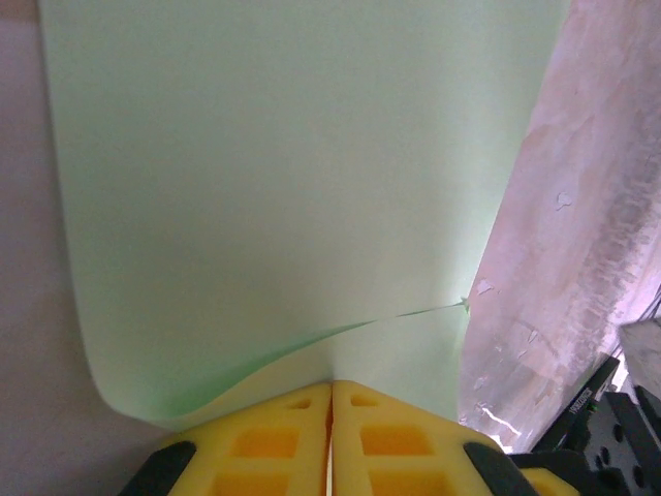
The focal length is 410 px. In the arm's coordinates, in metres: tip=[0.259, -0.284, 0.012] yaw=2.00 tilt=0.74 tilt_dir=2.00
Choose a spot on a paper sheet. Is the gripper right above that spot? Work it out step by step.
Paper sheet: pixel (285, 169)
Going straight down, the gripper lands at: (325, 398)
Offset right in the image ≈ -0.010 m
Offset up in the image ≈ 0.055 m
Image right, in the arm's axes = (cos(yaw), sin(yaw)) = (cos(2.00), sin(2.00)) = (-0.416, 0.909)
Image up, in the arm's axes = (-sin(yaw), cos(yaw)) = (-0.909, -0.416)
Move = offset right × image right + offset up × image up = -0.010 × (-0.416, 0.909) + 0.055 × (-0.909, -0.416) = (-0.046, -0.032) m
Goal = tip + move = (0.259, -0.284) + (-0.046, -0.032) = (0.213, -0.316) m
Length of the move = √((-0.046)² + (-0.032)²) = 0.056 m
Lined up (within 0.02 m)? 0.056 ≥ 0.02, so no
